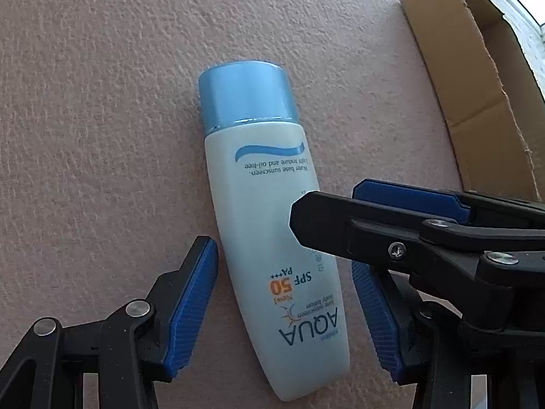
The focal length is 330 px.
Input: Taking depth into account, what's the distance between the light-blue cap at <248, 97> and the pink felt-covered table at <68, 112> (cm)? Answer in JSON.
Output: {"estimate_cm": 7.7}
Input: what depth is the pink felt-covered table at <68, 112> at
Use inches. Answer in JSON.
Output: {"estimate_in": 4.6}
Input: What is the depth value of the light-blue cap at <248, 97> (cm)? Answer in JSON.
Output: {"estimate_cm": 12.9}
